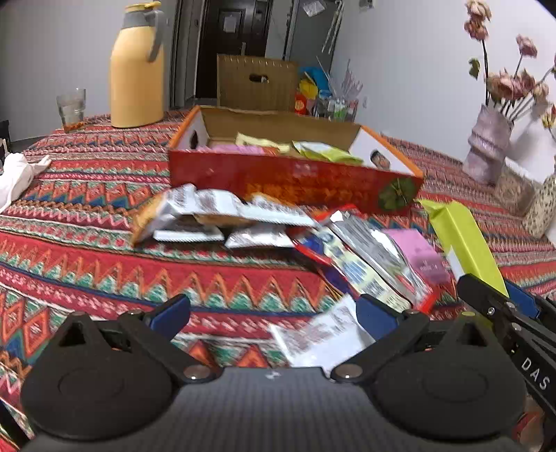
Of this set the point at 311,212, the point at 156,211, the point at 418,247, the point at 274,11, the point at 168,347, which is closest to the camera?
the point at 168,347

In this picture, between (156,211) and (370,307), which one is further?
(156,211)

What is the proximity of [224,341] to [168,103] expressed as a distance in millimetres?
3652

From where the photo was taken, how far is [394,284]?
196mm

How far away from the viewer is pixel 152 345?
2.74 inches

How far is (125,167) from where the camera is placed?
34.8cm

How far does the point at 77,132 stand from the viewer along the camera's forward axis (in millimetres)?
474

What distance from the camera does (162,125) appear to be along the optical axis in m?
0.522

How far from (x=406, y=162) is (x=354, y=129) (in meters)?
0.169

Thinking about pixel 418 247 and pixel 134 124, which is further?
pixel 134 124

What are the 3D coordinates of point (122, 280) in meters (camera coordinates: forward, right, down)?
(0.194, -0.130, 0.042)

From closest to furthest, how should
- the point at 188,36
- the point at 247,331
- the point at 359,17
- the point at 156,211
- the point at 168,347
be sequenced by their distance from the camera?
the point at 168,347 → the point at 247,331 → the point at 156,211 → the point at 359,17 → the point at 188,36

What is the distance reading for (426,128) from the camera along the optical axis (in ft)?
3.477

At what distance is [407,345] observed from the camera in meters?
0.071

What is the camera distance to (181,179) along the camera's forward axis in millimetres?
269

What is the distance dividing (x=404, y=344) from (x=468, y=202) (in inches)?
21.71

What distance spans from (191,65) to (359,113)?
3280 mm

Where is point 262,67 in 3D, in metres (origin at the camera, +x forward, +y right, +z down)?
(1.037, -0.055, -0.766)

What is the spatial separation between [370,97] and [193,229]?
1884 mm

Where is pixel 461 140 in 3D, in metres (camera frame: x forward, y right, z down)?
(0.822, 0.776, -0.381)

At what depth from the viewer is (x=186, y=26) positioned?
9.052 ft

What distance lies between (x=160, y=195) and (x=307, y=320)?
181 millimetres

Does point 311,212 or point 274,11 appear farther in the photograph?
point 274,11
